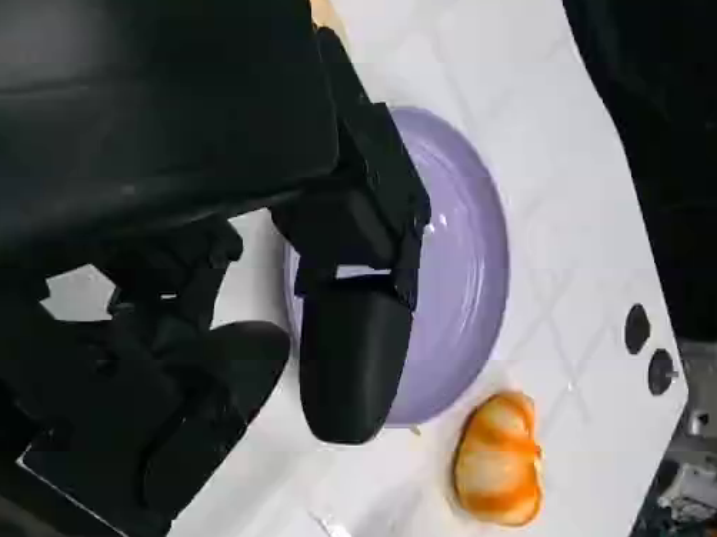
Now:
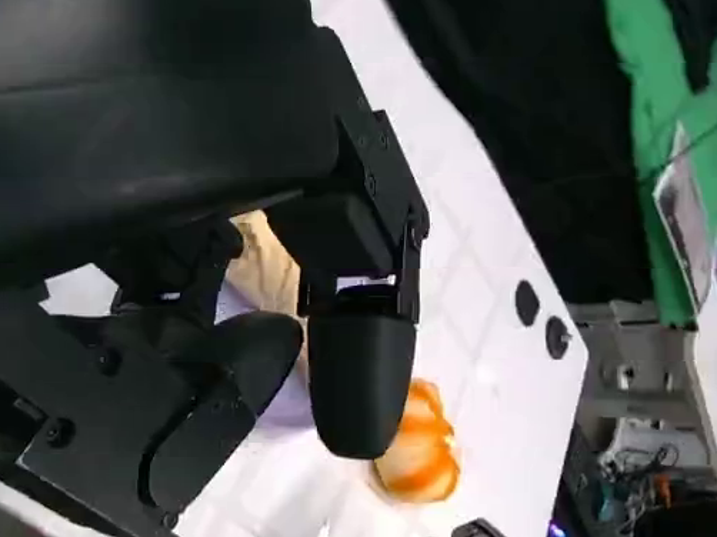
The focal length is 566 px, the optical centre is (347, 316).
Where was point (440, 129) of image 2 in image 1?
[585, 123]
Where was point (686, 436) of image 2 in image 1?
out of view
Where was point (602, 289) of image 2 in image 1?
[710, 327]
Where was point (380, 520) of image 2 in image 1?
[448, 536]
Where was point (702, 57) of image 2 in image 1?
out of view
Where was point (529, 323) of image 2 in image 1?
[634, 351]
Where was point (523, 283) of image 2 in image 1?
[637, 308]
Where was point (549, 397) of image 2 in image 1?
[639, 435]
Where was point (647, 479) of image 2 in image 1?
[702, 533]
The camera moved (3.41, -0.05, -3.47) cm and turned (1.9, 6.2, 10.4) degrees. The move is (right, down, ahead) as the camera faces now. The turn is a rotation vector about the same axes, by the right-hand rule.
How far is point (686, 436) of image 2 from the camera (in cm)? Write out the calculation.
Match in image 1: out of view, so can't triangulate
Depth ≈ 238.5 cm
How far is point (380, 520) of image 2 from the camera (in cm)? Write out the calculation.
Match in image 1: (448, 536)
Lens distortion: small
With the camera's turn undone = (448, 536) rotated by (-1.9, -6.2, -10.4) degrees = (426, 537)
Disparity in x = 426 − 380 = 46 px
Pixels from centre = 426 − 347 = 79 px
Depth = (focal length × move right − pixels from centre × move ahead) ÷ disparity = (566 × 3.41 − 79 × (-3.47)) ÷ 46 = (1930.06 − (-274.13)) ÷ 46 = 2204.19 ÷ 46 = 47.9 cm
